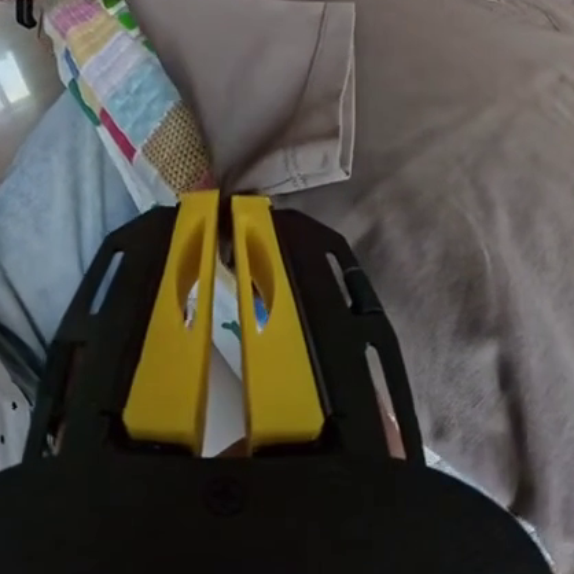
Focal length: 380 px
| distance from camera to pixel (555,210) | 20.7 cm |
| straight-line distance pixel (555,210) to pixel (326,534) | 23.6 cm |
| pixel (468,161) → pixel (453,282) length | 8.8 cm |
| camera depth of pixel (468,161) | 22.1 cm |
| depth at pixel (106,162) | 41.4 cm |
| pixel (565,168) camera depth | 22.5 cm |
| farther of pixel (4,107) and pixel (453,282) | pixel (4,107) |
